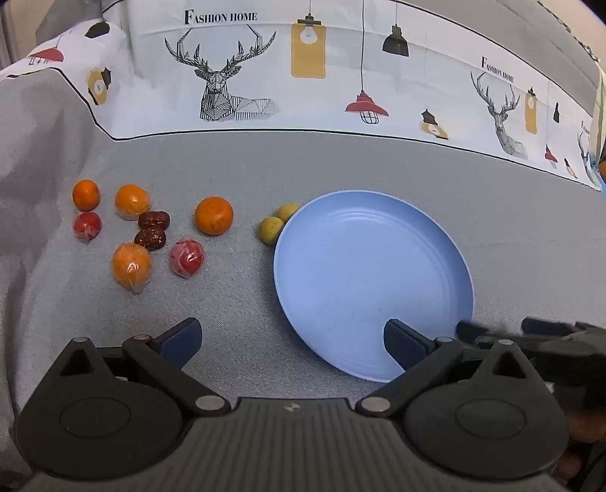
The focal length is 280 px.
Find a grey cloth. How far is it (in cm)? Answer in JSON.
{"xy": [529, 231], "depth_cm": 35.0}
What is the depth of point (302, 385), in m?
0.207
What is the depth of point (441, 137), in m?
0.444
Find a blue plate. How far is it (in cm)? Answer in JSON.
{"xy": [358, 260], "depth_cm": 27.3}
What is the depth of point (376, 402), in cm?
6.2
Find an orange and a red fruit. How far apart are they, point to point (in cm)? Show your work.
Orange: at (213, 212), depth ≈ 25.8 cm
Red fruit: at (87, 224), depth ≈ 23.8 cm
Offset across the image ≈ 14.3 cm
Depth offset = 25.8 − 23.8 = 2.0 cm
Distance = √(offset across the image² + depth offset²) = √(14.3² + 2.0²) = 14.4 cm
